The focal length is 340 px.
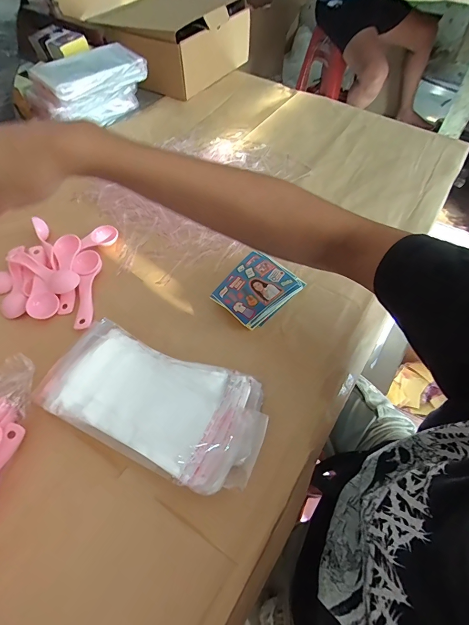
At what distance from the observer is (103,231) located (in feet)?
1.574

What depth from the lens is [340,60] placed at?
72.12 inches

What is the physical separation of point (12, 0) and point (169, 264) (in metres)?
0.649

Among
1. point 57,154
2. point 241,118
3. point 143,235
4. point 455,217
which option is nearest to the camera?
point 57,154

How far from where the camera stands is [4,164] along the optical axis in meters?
0.238

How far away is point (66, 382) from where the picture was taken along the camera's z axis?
334mm

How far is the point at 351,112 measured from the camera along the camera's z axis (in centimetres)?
65.7

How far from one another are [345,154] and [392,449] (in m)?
0.496

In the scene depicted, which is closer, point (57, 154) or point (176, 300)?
point (57, 154)

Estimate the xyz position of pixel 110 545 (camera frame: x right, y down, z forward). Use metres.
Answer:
(-0.111, 0.208, 0.305)

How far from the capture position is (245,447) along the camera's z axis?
0.306m

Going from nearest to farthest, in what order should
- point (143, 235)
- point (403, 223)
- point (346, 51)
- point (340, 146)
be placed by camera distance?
point (143, 235) → point (403, 223) → point (340, 146) → point (346, 51)

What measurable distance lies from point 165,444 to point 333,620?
0.710ft

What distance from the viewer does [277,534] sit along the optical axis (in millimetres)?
307

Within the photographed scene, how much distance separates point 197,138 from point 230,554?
0.628m

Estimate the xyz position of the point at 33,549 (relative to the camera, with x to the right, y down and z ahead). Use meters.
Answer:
(-0.185, 0.218, 0.314)

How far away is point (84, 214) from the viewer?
0.527 meters

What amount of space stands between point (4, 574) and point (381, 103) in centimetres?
246.0

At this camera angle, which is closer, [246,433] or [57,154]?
[57,154]

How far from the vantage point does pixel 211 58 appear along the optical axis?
75.4cm

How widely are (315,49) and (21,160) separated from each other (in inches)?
89.21

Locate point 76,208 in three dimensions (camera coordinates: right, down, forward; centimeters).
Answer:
(-24.7, -16.2, 53.3)

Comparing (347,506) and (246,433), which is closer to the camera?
(246,433)
